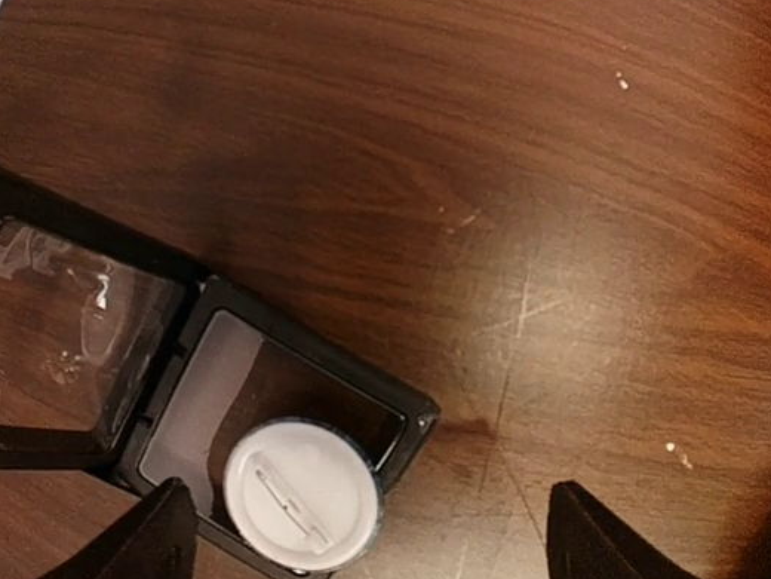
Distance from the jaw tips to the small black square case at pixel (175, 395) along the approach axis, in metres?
0.035m
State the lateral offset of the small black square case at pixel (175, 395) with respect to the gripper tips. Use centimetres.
Left by 5.3cm
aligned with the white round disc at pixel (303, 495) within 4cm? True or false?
True
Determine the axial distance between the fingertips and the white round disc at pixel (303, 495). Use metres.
0.017m
